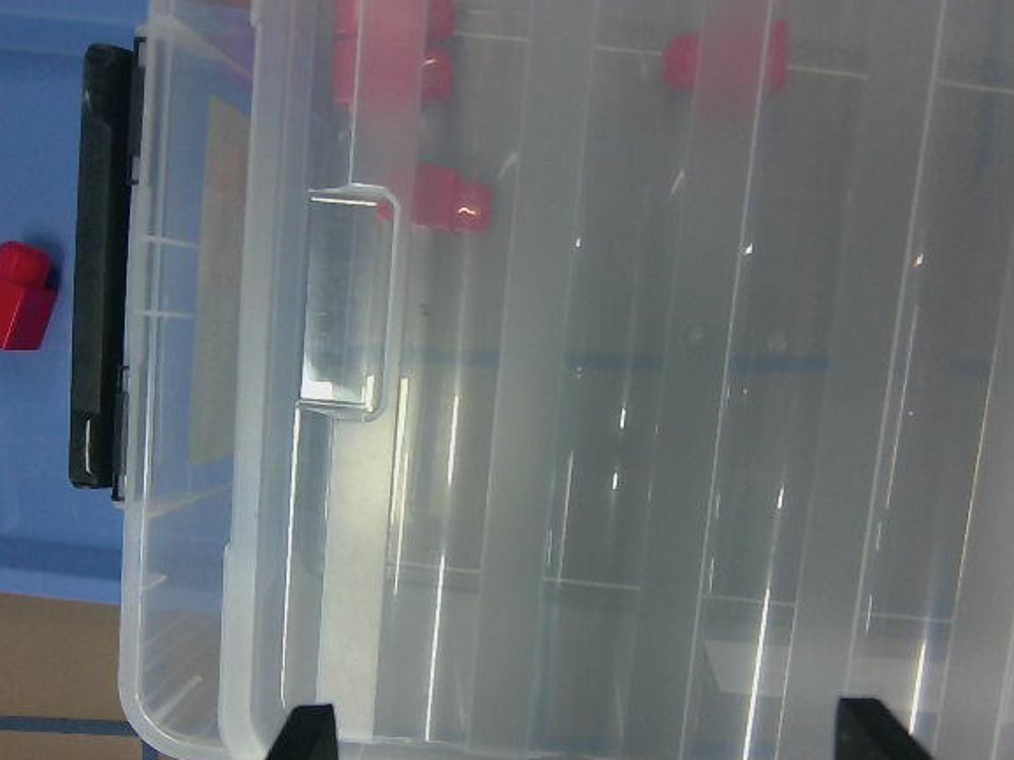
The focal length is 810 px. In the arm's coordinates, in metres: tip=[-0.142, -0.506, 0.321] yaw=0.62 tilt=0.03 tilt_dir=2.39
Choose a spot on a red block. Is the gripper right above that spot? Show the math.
Red block: at (7, 303)
Spot straight below the gripper: (547, 479)
Error right in the picture ≈ -0.295 m
Error up in the picture ≈ 0.109 m
Picture right, in the arm's axes = (cos(yaw), sin(yaw)) = (cos(0.62), sin(0.62)) = (0.814, 0.581)
Picture up, in the arm's axes = (-sin(yaw), cos(yaw)) = (-0.581, 0.814)
Move = error right * picture right + error up * picture up = -0.295 * (0.814, 0.581) + 0.109 * (-0.581, 0.814) = (-0.303, -0.083) m
New position = tip + move = (-0.142, -0.506) + (-0.303, -0.083) = (-0.445, -0.589) m
Distance to move = sqrt((-0.303)^2 + (-0.083)^2) = 0.314 m
Lined up (within 0.02 m)? 0.314 >= 0.02, so no
